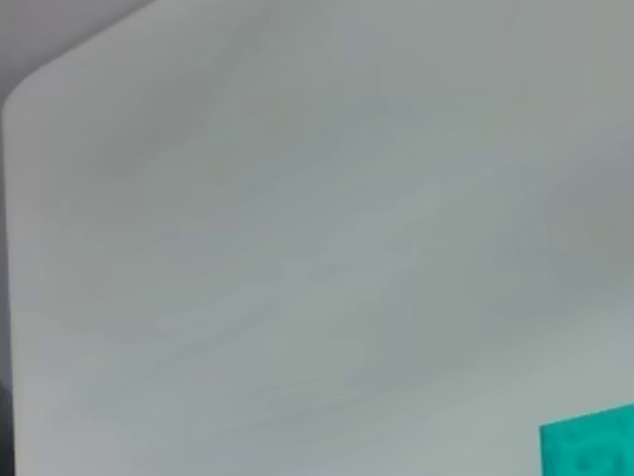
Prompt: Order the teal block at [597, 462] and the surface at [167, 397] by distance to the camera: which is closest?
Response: teal block at [597, 462]

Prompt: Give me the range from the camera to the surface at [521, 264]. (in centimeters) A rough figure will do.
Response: 46

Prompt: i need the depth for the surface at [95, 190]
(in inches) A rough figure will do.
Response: 25

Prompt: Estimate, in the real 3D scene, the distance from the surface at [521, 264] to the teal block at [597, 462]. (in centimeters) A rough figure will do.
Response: 10

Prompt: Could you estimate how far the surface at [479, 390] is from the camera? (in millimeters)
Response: 430

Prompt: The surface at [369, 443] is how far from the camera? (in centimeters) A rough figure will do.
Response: 44

